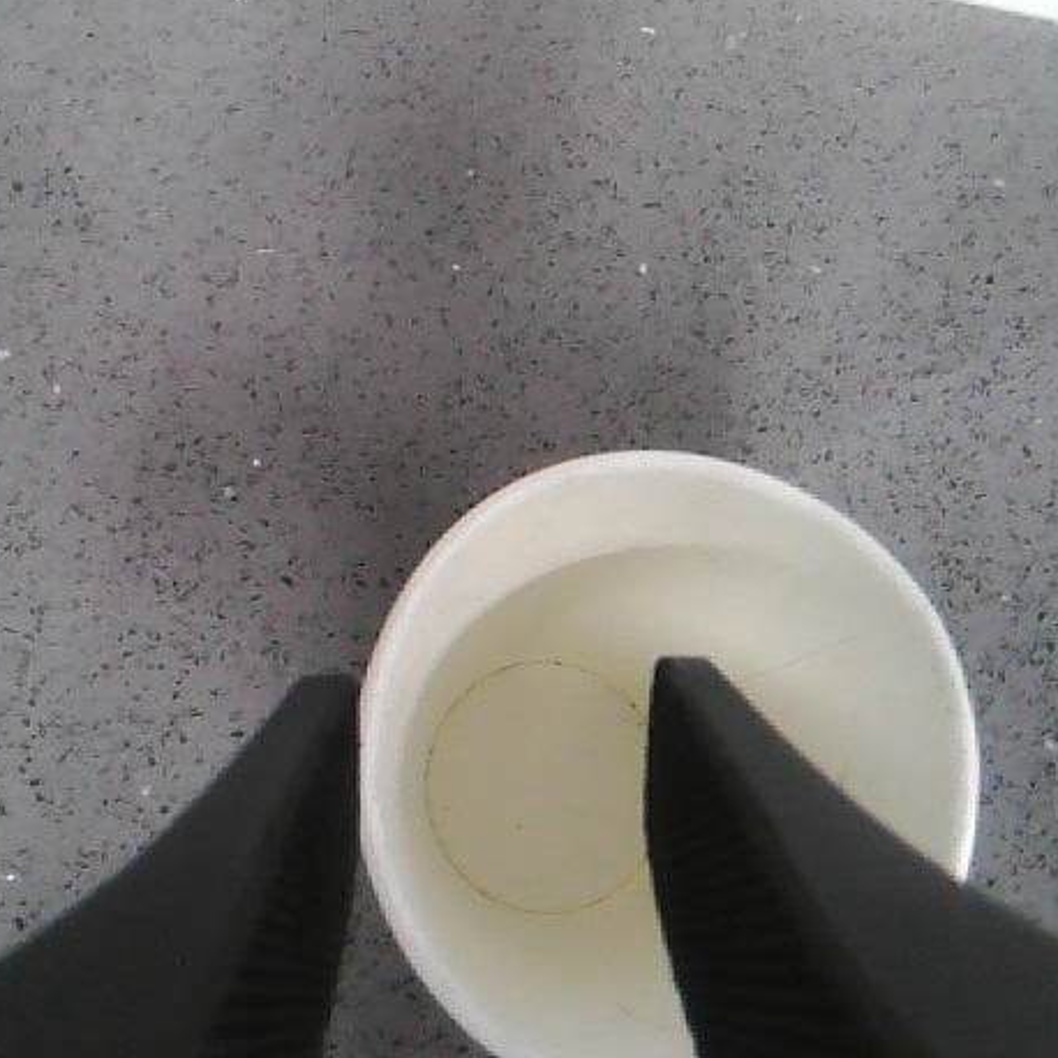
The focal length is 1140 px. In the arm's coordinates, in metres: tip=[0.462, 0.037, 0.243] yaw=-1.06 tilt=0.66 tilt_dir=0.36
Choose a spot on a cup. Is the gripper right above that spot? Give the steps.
Cup: pixel (608, 562)
Spot straight below the gripper: (414, 756)
Error right in the image ≈ 0.031 m
Error up in the image ≈ 0.033 m
Image right, in the arm's axes = (cos(yaw), sin(yaw)) = (cos(-1.06), sin(-1.06)) = (0.489, -0.872)
Image up, in the arm's axes = (-sin(yaw), cos(yaw)) = (0.872, 0.489)
Move = error right × image right + error up × image up = 0.031 × (0.489, -0.872) + 0.033 × (0.872, 0.489) = (0.044, -0.011) m
New position = tip + move = (0.462, 0.037) + (0.044, -0.011) = (0.506, 0.026) m
Distance to move = √(0.044² + (-0.011)²) = 0.045 m
Lined up (within 0.02 m)? 0.045 ≥ 0.02, so no
